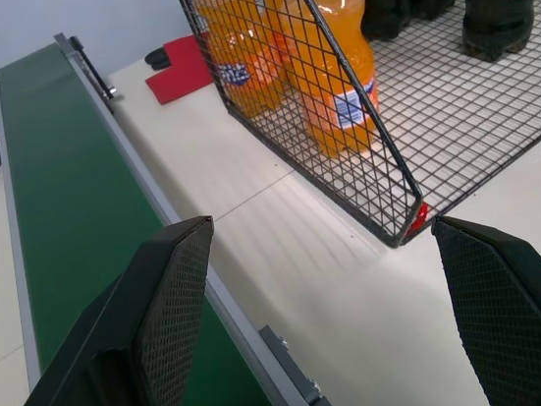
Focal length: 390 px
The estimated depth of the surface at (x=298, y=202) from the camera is 31.0 centimeters.
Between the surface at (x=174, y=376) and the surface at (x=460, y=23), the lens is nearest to the surface at (x=174, y=376).
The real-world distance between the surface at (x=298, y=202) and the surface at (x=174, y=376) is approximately 24.4 centimeters.
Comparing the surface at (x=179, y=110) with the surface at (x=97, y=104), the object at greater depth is the surface at (x=179, y=110).
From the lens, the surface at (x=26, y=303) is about 21.1 centimeters away.
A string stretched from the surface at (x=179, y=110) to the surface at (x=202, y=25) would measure 13.5 centimeters.
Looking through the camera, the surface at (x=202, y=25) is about 34.1 centimeters away.
